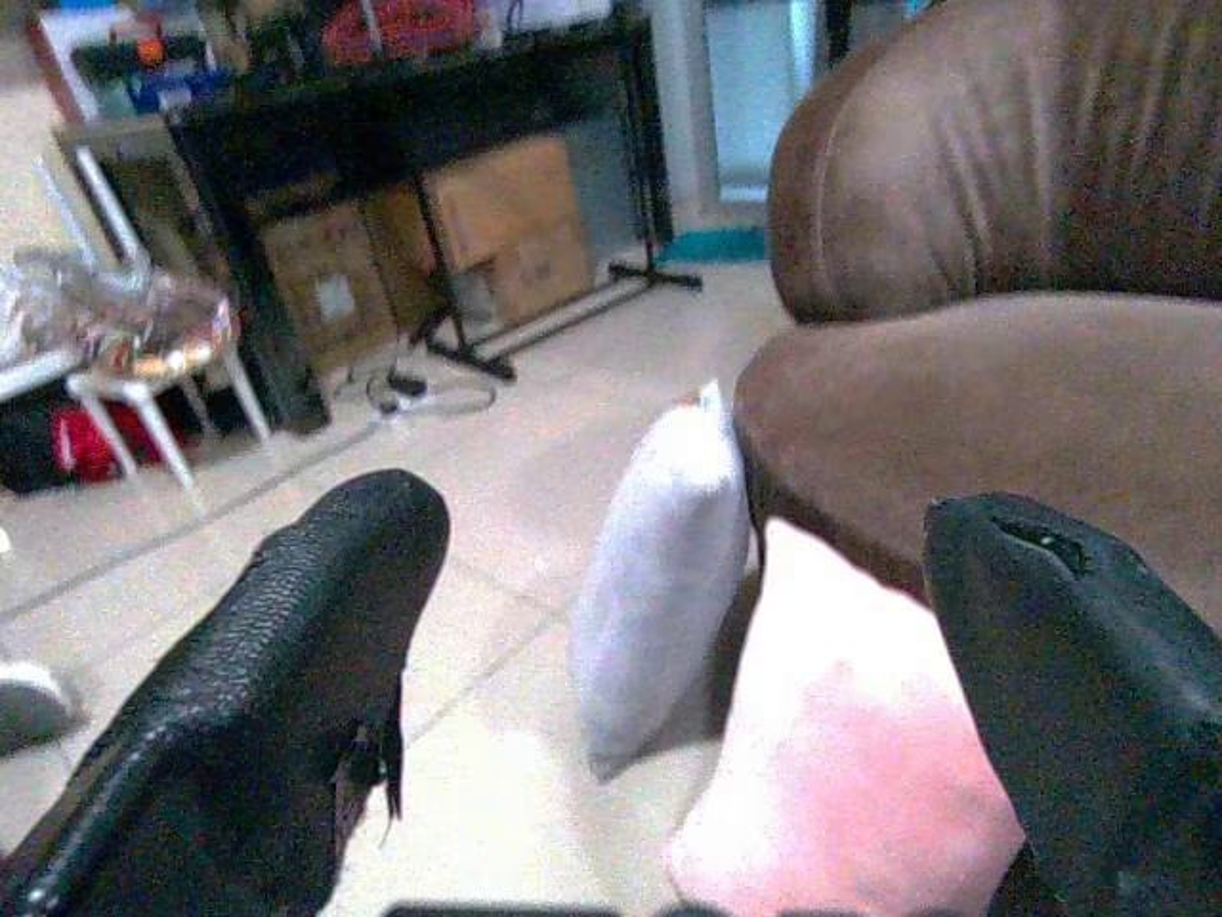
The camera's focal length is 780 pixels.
how far away is the pillow at (669, 564) from the camera in this shot
A) 53.2 inches
B) 90.8 inches
C) 155.0 inches
D) 31.2 inches
Answer: D) 31.2 inches
Quick question, how long is the pillow at (669, 564)?
A) 9.1 inches
B) 4.5 inches
C) 18.1 inches
Answer: C) 18.1 inches
